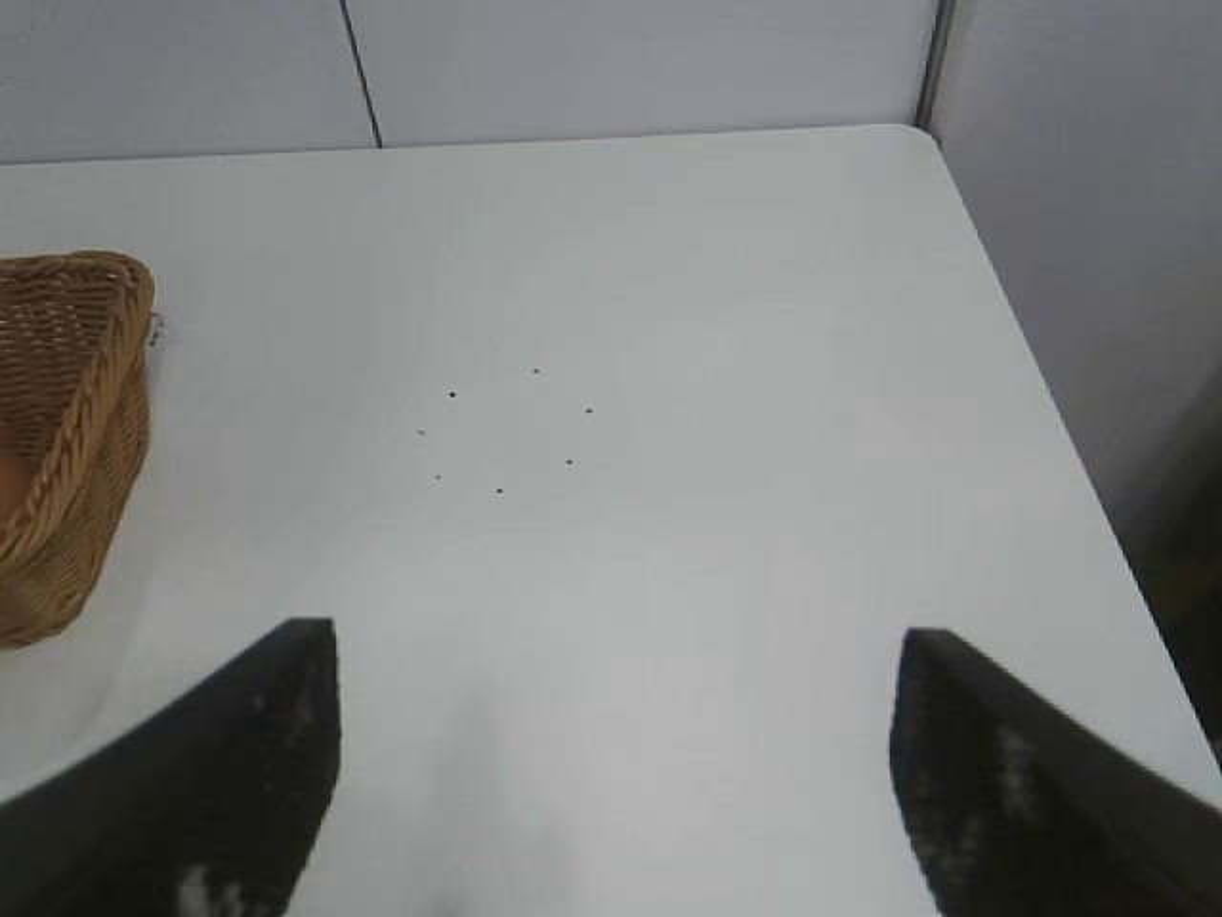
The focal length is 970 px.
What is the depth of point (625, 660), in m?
0.401
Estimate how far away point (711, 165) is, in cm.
66.8
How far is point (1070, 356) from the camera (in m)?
0.826
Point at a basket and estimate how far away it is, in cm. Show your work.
Pixel: (73, 310)
Opposite edges: (76, 253), (76, 616)
Span in pixels = 616 - 253 = 363 px
Physical span ≈ 16.8 cm
Depth = focal length · physical span / span in pixels = 970 · 16.8 / 363 = 44.9 cm
